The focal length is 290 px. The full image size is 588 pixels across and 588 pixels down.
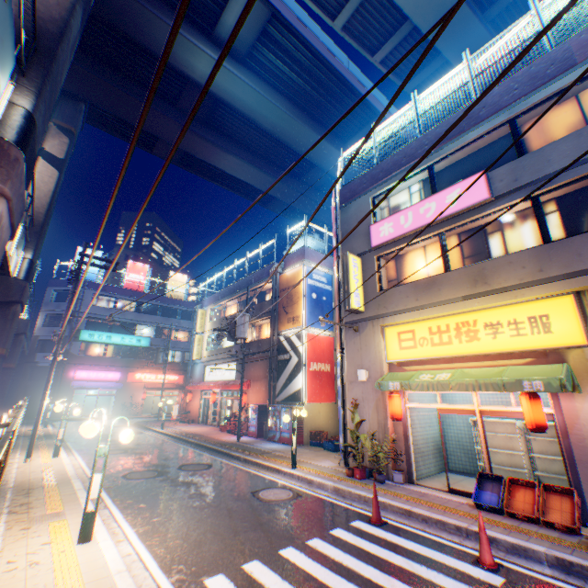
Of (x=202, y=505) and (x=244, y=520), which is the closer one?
(x=244, y=520)

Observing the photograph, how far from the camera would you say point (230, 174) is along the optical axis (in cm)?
3050

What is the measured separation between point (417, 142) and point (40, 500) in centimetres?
1715

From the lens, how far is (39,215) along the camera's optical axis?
788 inches

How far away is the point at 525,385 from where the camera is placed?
719cm

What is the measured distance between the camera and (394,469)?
397 inches

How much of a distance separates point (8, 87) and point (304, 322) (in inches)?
627

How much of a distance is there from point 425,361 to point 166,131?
1081 inches

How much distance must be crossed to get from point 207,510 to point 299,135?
88.0ft

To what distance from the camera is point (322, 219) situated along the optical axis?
38094mm

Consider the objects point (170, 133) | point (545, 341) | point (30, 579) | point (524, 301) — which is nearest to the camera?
point (30, 579)

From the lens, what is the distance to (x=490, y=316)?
29.1 ft

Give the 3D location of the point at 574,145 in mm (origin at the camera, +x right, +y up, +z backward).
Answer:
(7712, 4077, -8078)

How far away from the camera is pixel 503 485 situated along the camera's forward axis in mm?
7680

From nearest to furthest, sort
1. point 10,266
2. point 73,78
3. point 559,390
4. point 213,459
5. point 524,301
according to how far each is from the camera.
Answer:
point 559,390
point 524,301
point 213,459
point 10,266
point 73,78

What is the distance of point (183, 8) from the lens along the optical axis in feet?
5.21

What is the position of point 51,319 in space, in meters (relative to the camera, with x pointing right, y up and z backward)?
(-28.95, -3.02, -35.16)

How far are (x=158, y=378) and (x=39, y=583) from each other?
125 ft

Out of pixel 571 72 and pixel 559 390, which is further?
pixel 571 72

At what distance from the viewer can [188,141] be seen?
26.6 metres

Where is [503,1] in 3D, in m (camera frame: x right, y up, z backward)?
(12.07, 16.83, -16.91)

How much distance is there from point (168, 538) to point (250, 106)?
86.3 feet

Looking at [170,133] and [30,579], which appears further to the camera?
[170,133]
